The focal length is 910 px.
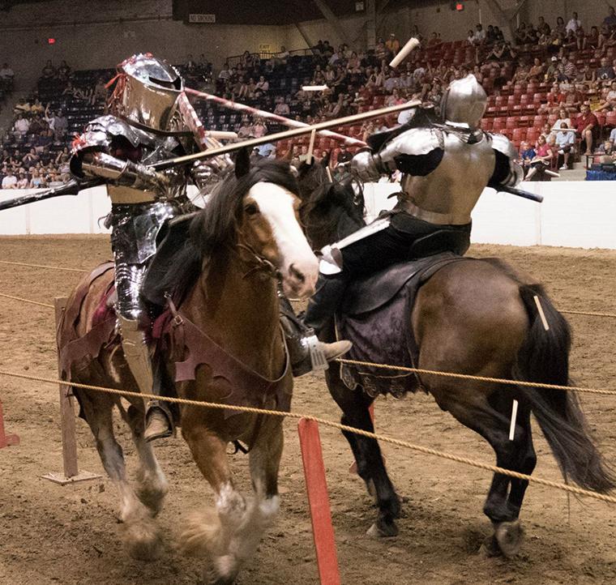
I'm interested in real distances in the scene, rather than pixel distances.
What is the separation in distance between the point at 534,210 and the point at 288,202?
10519 mm

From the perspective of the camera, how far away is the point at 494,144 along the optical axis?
16.1 feet

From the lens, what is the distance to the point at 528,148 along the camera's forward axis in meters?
15.7

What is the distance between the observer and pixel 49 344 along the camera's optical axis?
352 inches

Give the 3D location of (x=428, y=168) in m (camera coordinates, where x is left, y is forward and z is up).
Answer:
(-0.62, 4.72, 0.64)

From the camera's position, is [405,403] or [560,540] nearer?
[560,540]

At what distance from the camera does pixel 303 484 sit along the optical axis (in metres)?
5.32

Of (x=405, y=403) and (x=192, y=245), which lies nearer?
(x=192, y=245)

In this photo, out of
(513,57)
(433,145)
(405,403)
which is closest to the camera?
(433,145)

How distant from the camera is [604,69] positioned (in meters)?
17.7

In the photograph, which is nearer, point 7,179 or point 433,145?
point 433,145

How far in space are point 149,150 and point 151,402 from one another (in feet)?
4.04

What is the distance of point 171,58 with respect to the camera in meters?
29.2

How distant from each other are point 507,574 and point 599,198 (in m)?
9.31

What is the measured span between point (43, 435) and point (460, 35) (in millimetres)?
20820

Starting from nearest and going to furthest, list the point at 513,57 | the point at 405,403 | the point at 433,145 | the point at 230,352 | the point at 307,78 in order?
the point at 230,352 → the point at 433,145 → the point at 405,403 → the point at 513,57 → the point at 307,78

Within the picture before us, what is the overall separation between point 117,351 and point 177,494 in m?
1.17

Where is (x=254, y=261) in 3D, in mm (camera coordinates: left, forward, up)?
(206, 3541, 121)

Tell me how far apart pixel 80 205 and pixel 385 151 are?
48.8ft

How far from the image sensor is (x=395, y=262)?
4.96m

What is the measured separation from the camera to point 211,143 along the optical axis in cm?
459

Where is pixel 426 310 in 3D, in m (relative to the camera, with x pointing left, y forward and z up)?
(-0.58, 4.48, -0.09)

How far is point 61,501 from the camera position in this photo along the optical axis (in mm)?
5137
